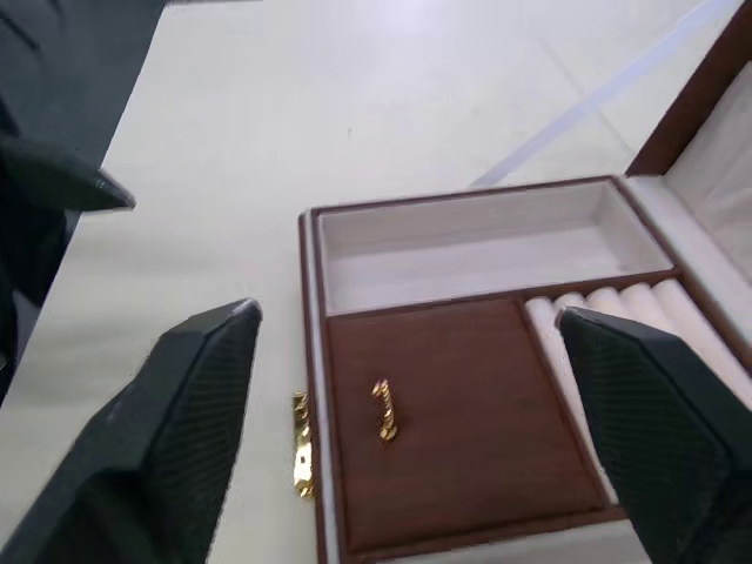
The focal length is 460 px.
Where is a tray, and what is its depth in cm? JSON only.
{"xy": [464, 416], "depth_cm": 15.0}
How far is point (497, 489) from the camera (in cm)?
13.6
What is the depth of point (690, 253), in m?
0.20
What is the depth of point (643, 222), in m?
0.21
